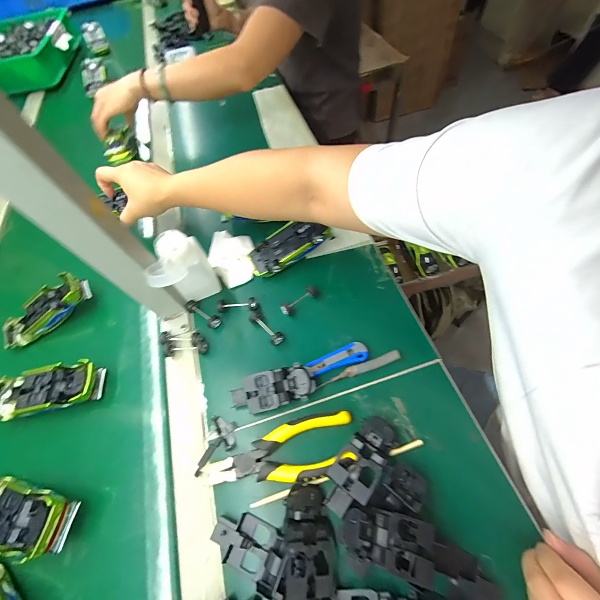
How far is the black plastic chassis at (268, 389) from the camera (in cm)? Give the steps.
Edge pixels: (232, 400), (314, 379)
Physical span across the view ~ 10.2 cm
Span in pixels = sqrt((314 - 232)**2 + (400 - 379)**2) = 85 px
Focal length ~ 280 px
Distance = focal length * physical span / span in pixels = 280 * 10.2 / 85 = 33.6 cm
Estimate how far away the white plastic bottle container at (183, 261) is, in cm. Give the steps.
Edge pixels: (151, 264), (219, 292)
Physical span across the view ~ 9.9 cm
Span in pixels = sqrt((219 - 151)**2 + (292 - 264)**2) = 74 px
Distance = focal length * physical span / span in pixels = 280 * 9.9 / 74 = 37.5 cm
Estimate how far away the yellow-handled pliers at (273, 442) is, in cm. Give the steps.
Edge pixels: (204, 483), (347, 411)
Physical span across the view ~ 17.7 cm
Span in pixels = sqrt((347 - 204)**2 + (483 - 411)**2) = 160 px
Distance = focal length * physical span / span in pixels = 280 * 17.7 / 160 = 31.0 cm
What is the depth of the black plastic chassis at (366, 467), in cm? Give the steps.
Edge pixels: (385, 420), (333, 512)
Physical span across the view ~ 11.0 cm
Span in pixels = sqrt((385 - 333)**2 + (512 - 420)**2) = 106 px
Distance = focal length * physical span / span in pixels = 280 * 11.0 / 106 = 29.1 cm
